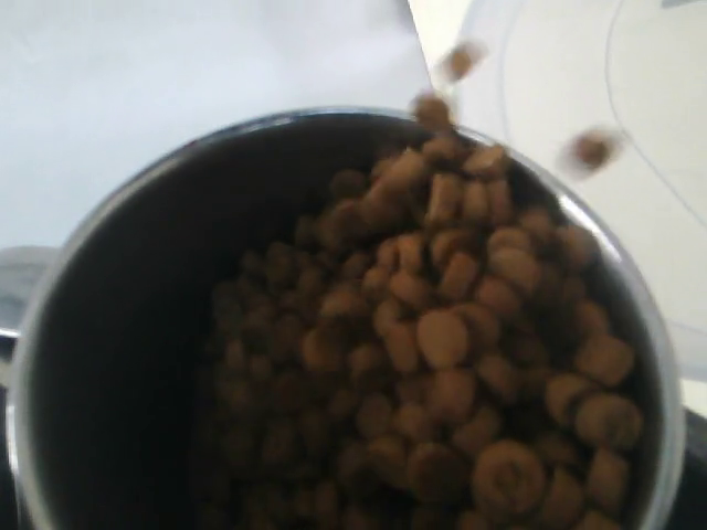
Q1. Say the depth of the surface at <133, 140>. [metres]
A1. 0.351

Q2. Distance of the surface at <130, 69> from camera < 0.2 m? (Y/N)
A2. N

